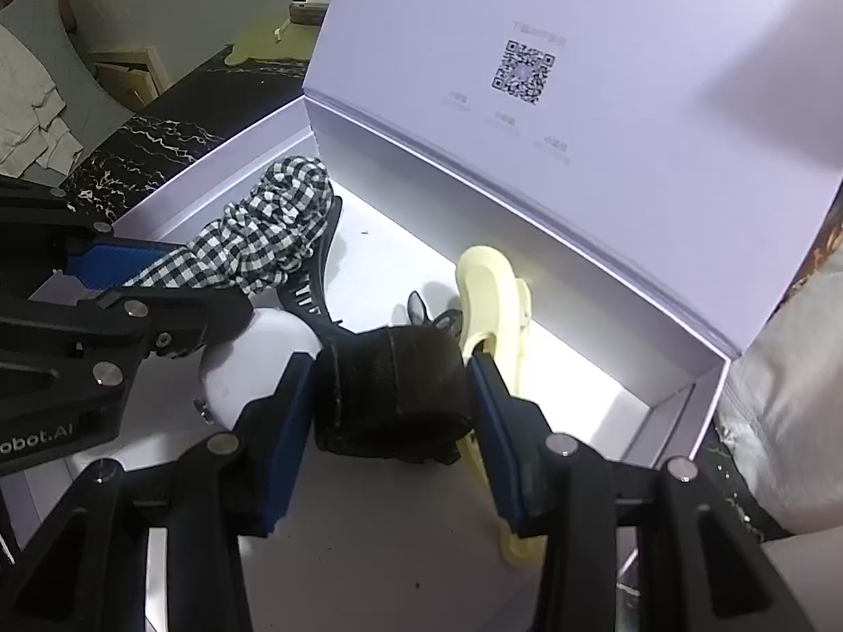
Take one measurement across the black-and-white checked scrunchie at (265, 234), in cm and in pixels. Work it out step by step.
Real size: about 3.0 cm
Edge pixels: (219, 218), (274, 286)
Apparent size = sqrt((274 - 219)^2 + (286 - 218)^2) = 87 px
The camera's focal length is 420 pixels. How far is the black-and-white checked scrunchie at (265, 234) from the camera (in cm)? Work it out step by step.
Depth = focal length * real size / apparent size = 420 * 3.0 / 87 = 14.5 cm
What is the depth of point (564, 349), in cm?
16.6
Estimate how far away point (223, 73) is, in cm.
36.5
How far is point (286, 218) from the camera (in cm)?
14.0
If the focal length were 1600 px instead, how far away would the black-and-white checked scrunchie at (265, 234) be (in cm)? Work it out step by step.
Depth = focal length * real size / apparent size = 1600 * 3.0 / 87 = 55.2 cm
